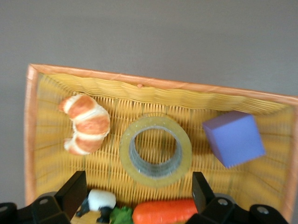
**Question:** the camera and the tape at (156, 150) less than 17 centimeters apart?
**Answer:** Nope.

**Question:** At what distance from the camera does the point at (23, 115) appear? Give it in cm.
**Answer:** 33.0 centimeters.

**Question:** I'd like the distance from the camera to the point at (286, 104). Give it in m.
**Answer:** 0.254 meters.

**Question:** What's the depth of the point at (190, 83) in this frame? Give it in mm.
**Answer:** 253 millimeters.

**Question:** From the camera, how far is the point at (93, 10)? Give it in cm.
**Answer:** 30.5 centimeters.

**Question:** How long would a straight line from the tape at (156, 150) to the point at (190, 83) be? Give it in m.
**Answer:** 0.139 meters.

